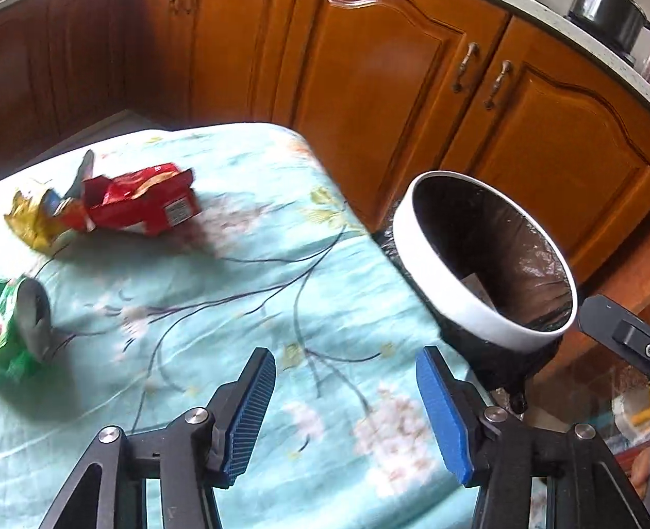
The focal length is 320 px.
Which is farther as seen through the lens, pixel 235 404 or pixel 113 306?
pixel 113 306

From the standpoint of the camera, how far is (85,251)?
18.8 centimetres

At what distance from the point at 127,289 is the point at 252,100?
2.459 feet

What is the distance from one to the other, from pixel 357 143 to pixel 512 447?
2.345 feet

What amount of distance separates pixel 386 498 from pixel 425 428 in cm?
4.4

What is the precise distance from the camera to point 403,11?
18.06 inches

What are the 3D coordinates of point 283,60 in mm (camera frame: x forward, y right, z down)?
(655, -106, -479)

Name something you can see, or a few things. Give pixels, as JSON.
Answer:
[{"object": "pale worktop", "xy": [547, 18]}, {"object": "pot", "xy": [605, 11]}]

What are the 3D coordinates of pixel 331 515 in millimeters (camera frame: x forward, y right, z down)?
(120, 1, 119)

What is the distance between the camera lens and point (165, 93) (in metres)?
0.929

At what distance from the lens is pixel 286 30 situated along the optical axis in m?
0.598

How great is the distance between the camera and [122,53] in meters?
0.891

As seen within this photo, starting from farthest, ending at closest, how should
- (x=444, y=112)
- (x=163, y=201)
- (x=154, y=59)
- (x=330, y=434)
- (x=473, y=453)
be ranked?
(x=154, y=59), (x=444, y=112), (x=163, y=201), (x=330, y=434), (x=473, y=453)

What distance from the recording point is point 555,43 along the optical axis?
1.135ft

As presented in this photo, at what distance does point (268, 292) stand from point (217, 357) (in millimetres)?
51

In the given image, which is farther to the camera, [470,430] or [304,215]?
[304,215]

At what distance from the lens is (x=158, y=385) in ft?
0.477

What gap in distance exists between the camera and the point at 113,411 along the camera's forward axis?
0.131 m
